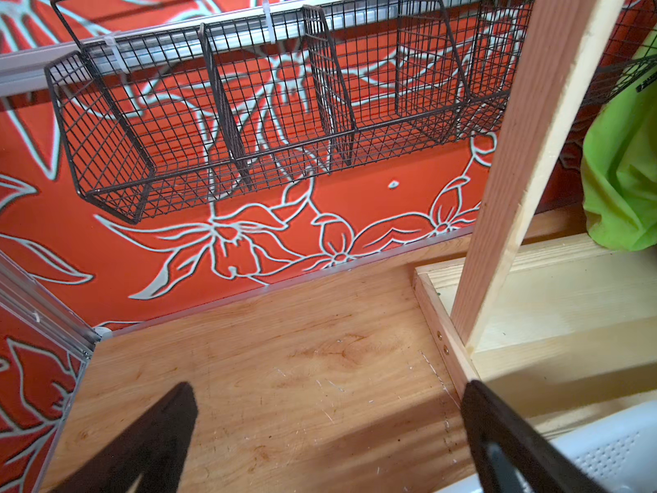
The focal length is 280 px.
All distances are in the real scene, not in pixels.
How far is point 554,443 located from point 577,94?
0.870 ft

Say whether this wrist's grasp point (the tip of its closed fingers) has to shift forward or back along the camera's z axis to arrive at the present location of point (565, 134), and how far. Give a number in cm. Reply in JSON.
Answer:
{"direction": "forward", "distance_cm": 8.8}

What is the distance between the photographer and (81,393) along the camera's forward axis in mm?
440

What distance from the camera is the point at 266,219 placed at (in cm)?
47.4

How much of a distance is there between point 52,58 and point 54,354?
1.405ft

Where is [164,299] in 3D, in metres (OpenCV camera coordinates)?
(-0.307, 0.092, 0.517)

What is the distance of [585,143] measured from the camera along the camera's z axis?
43.7 cm

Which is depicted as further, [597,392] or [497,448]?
[597,392]

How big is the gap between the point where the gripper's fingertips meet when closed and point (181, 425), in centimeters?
4.7

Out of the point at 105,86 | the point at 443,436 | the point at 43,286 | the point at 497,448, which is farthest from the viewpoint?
the point at 43,286

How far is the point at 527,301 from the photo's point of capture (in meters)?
0.448

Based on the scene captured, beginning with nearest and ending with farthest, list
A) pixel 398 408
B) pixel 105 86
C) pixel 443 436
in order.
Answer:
pixel 105 86 < pixel 443 436 < pixel 398 408

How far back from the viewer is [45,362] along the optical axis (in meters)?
0.433

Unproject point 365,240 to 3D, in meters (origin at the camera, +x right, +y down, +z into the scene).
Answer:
(0.075, -0.013, 0.561)

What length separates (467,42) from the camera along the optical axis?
0.358 metres

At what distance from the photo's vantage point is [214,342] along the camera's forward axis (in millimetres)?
474

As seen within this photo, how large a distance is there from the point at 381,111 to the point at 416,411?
1.284 ft

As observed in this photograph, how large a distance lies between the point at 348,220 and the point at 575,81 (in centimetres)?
37.7

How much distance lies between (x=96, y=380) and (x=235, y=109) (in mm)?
464

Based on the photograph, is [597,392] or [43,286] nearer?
[597,392]

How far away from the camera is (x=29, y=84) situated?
25.4cm

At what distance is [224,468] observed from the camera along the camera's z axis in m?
0.351

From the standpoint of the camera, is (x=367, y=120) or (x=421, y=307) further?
(x=421, y=307)

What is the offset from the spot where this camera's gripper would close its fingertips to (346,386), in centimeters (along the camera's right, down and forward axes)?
(2.6, 13.8, 30.3)

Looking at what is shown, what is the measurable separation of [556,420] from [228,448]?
408 millimetres

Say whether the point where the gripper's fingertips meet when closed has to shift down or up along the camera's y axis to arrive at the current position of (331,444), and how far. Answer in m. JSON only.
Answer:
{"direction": "down", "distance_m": 0.185}

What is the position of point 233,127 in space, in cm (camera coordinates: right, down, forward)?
(-12.0, -14.2, 34.4)
